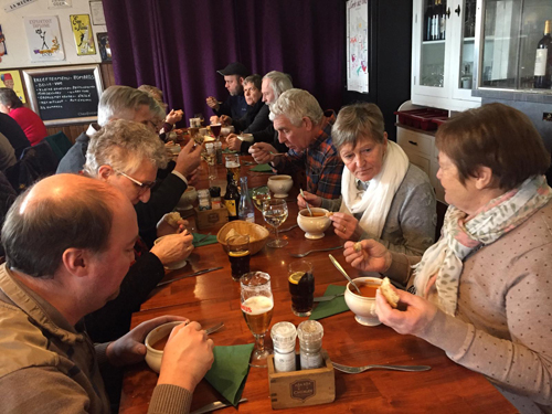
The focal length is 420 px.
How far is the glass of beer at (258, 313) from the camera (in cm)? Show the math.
Edges: (255, 271), (259, 367)
Physical span ≈ 24.2 cm
Span in pixels = √((259 − 255)² + (367 − 271)²) = 96 px
Depth = focal length × physical span ÷ span in pixels = 420 × 24.2 ÷ 96 = 105.9 cm
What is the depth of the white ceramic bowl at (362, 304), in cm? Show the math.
Edges: (362, 276), (362, 325)
Physical span ≈ 12.6 cm
Span in pixels = 325 − 276 = 49 px
Depth = focal length × physical span ÷ span in pixels = 420 × 12.6 ÷ 49 = 108.0 cm
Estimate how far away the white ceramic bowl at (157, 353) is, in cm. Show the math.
Edges: (181, 320), (155, 372)
Physical span ≈ 14.1 cm
Span in pixels = √((181 − 155)² + (372 − 320)²) = 58 px
Depth = focal length × physical span ÷ span in pixels = 420 × 14.1 ÷ 58 = 102.1 cm
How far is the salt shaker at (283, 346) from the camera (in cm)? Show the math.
Edges: (283, 321), (283, 372)
Physical span ≈ 10.6 cm
Span in pixels = 372 − 321 = 51 px
Depth = focal length × physical span ÷ span in pixels = 420 × 10.6 ÷ 51 = 87.3 cm
